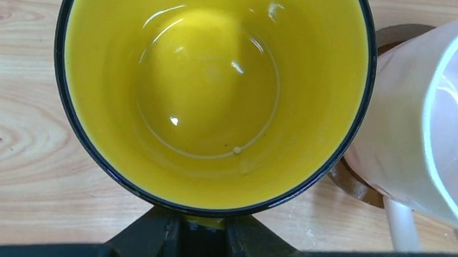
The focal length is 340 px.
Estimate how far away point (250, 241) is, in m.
0.08
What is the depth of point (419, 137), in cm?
11.3
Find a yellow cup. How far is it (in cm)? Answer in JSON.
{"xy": [216, 59], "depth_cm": 13.8}
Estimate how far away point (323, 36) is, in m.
0.11
